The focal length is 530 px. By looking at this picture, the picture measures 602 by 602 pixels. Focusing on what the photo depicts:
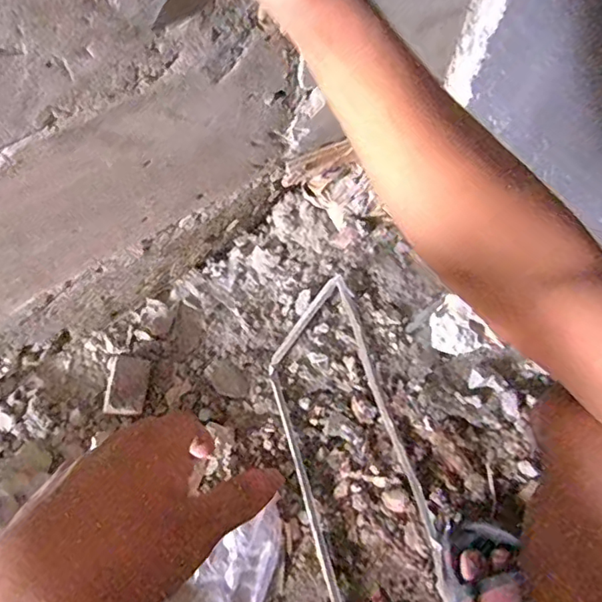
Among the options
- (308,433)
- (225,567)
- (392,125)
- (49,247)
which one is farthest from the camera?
(308,433)

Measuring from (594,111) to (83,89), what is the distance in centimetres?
44.9

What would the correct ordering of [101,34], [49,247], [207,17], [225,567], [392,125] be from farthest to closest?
[225,567] > [49,247] > [207,17] > [101,34] > [392,125]

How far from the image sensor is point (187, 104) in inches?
16.84

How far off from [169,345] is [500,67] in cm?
49.2

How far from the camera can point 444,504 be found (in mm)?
646

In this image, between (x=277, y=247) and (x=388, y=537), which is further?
(x=277, y=247)

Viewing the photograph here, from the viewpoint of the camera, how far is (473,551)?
2.053 ft

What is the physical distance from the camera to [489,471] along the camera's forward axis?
0.667m

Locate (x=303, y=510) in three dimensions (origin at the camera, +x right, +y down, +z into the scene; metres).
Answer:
(0.000, 0.239, 0.634)

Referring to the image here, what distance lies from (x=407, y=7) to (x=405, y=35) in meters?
0.034

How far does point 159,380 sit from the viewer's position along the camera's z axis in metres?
0.654

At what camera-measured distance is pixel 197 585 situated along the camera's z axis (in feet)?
1.934

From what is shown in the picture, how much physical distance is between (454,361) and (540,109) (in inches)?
12.13

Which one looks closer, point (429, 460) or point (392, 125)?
point (392, 125)

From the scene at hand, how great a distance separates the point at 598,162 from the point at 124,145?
444 mm

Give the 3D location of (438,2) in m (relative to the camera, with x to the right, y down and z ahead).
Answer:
(0.145, -0.317, 0.557)

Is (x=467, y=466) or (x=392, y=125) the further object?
(x=467, y=466)

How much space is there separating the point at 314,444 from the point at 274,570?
0.459 feet

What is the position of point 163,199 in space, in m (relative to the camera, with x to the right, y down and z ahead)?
(-0.142, -0.104, 0.525)

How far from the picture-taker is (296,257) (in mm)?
725

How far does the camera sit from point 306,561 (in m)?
0.621

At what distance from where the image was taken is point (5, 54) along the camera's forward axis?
295 millimetres
